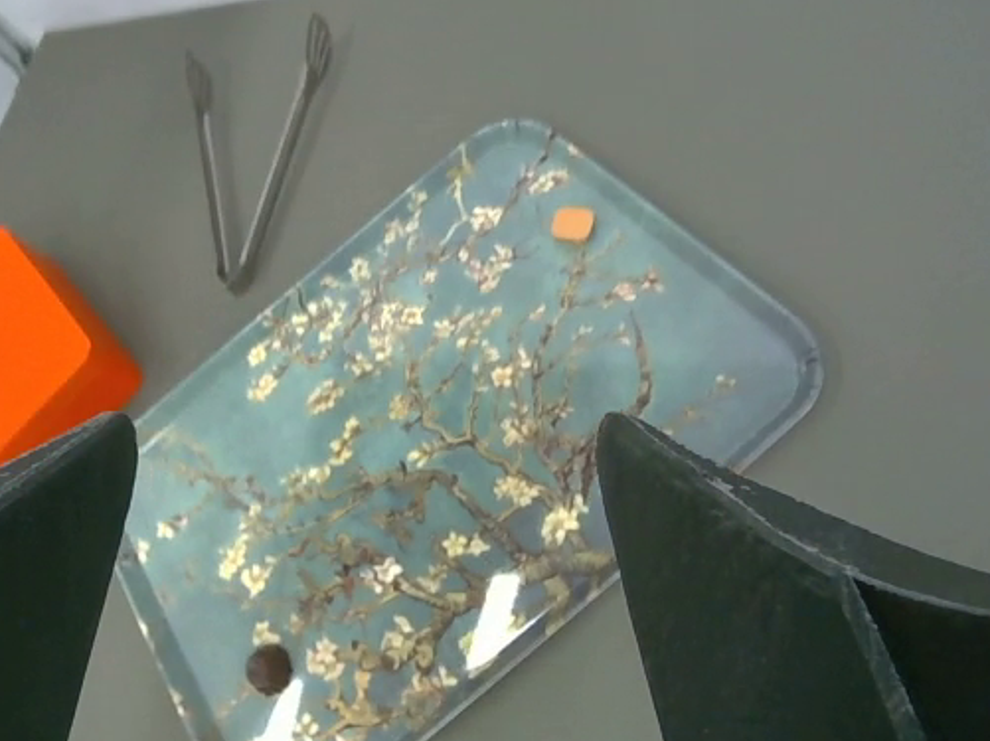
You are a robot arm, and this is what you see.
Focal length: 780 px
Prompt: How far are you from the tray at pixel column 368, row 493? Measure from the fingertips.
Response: About 38.1 centimetres.

